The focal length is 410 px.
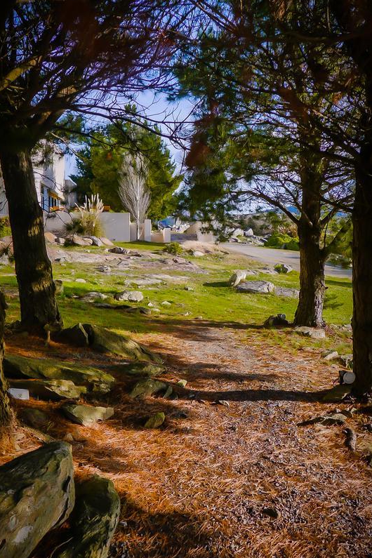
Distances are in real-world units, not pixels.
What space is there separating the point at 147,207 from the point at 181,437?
25.7 metres

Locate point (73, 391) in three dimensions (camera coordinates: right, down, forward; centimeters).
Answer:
(-97, 97, 349)

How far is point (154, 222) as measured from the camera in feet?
115

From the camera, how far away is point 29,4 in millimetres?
3229

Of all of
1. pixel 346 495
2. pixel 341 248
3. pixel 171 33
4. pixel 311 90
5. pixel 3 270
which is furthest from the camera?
pixel 3 270

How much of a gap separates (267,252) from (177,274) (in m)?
10.8

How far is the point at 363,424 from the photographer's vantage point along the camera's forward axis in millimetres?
3701

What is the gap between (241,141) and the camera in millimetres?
4800

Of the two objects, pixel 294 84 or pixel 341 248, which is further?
pixel 341 248

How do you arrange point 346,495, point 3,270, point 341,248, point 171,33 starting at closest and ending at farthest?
point 346,495
point 171,33
point 341,248
point 3,270

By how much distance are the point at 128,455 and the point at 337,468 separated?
1.53 meters

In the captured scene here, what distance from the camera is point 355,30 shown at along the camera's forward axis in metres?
2.57

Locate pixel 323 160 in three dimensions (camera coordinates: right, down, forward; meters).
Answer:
(1.69, -1.45, 5.10)

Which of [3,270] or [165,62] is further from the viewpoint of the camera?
[3,270]

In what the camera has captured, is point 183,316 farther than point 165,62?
Yes

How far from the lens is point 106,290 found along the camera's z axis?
10093 mm

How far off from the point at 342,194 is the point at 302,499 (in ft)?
18.6

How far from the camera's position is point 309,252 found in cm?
788

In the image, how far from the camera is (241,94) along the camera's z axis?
384 centimetres

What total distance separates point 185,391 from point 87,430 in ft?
4.41

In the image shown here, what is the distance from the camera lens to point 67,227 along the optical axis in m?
5.55

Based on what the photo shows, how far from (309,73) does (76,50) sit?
202 centimetres

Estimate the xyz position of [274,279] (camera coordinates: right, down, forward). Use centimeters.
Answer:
(330, 4, 1529)
